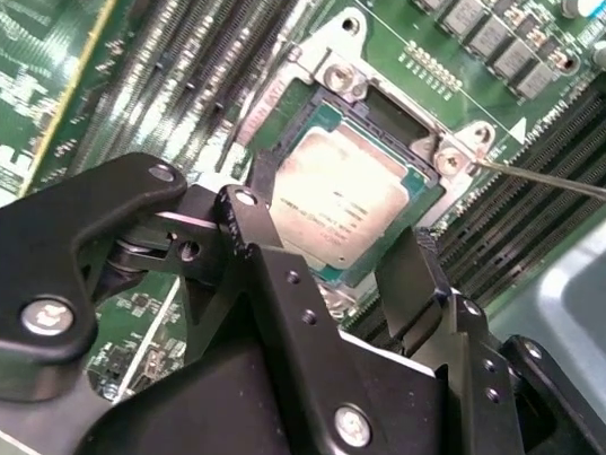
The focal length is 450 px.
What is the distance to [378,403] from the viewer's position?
0.077 m

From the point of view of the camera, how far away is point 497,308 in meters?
0.183

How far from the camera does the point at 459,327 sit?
0.352 ft

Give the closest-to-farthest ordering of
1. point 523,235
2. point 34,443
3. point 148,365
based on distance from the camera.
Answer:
point 34,443 → point 523,235 → point 148,365

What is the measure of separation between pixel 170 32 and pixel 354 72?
5.4cm

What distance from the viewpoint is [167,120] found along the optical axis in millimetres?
140

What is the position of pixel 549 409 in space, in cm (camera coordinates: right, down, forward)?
(5.5, 4.1, 9.8)

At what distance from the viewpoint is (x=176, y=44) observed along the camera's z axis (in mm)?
129

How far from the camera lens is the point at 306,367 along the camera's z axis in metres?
0.067

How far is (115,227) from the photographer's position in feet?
0.282

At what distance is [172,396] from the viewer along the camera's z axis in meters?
0.060

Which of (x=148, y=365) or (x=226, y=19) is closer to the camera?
(x=226, y=19)

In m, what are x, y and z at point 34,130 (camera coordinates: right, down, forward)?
(-0.086, -0.031, 0.143)

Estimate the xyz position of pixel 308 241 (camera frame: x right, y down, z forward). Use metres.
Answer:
(0.002, 0.005, 0.157)

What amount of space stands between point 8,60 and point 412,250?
13.5cm

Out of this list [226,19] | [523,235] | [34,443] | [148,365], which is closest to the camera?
[34,443]

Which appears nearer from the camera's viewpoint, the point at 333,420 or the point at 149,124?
the point at 333,420

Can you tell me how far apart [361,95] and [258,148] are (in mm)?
37

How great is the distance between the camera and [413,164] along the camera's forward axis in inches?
5.83

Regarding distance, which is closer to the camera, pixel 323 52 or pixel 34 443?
pixel 34 443

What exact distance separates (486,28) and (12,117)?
0.478 ft

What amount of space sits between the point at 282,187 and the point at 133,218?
0.062m
